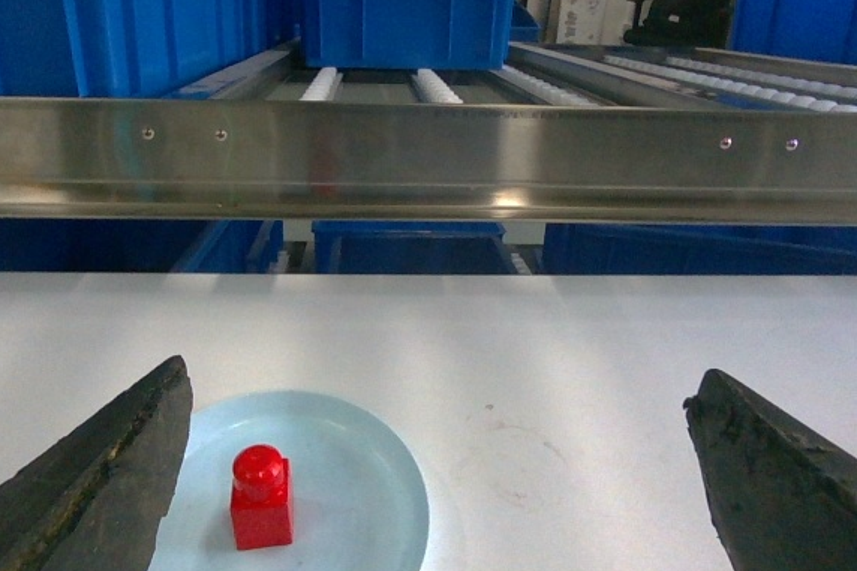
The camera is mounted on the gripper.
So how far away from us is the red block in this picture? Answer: The estimated depth of the red block from the camera is 31.2 cm.
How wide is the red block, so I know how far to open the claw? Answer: The width across the red block works out to 3.1 cm.
